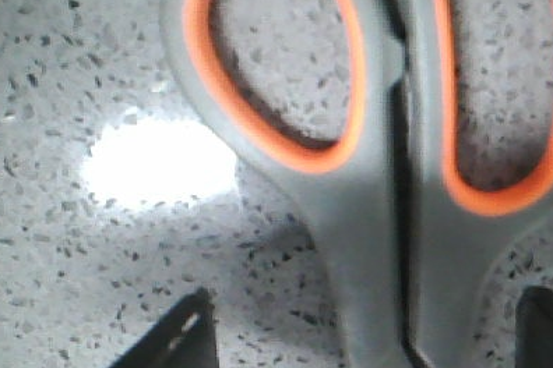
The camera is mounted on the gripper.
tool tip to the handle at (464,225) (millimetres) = 28
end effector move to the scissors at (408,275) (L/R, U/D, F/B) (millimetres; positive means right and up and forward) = 8, 2, 18
